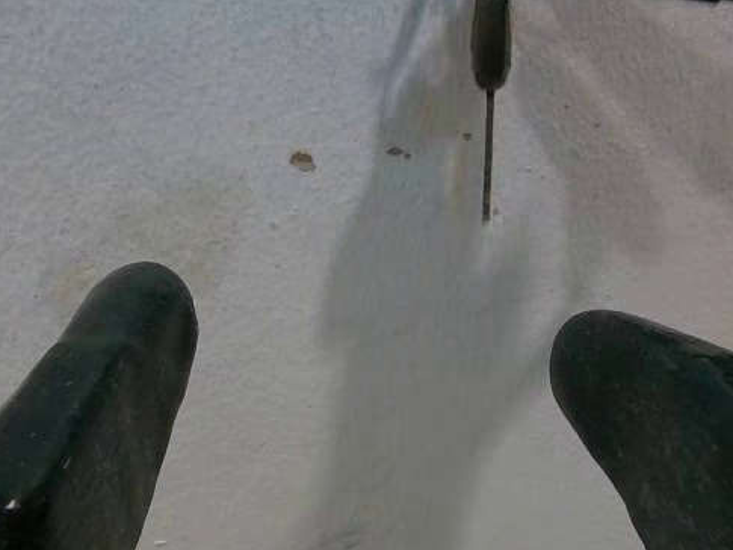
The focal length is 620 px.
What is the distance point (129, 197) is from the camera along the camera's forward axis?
19.9 centimetres

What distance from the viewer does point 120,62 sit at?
0.602 ft

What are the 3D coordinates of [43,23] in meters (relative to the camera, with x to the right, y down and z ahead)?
(-0.094, -0.073, 0.174)

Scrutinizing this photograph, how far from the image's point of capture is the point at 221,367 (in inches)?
9.26

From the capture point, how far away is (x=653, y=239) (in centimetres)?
26.4

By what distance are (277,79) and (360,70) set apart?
2.8 cm

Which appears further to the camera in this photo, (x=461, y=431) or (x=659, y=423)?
(x=461, y=431)

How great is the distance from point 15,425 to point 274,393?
191 mm

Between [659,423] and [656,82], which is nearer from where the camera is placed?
[659,423]

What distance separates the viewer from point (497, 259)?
0.25 meters

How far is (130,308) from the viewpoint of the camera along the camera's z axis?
0.277 feet

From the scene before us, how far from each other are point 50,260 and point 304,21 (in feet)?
0.38

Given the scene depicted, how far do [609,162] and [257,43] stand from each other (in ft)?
0.47

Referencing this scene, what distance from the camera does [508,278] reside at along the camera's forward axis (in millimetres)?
256

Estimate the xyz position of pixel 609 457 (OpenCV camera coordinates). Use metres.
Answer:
(0.035, 0.027, 0.090)

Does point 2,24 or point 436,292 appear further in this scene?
point 436,292

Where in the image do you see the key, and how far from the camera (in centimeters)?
[490,52], 19.7 centimeters

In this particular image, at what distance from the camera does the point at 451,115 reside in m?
0.22
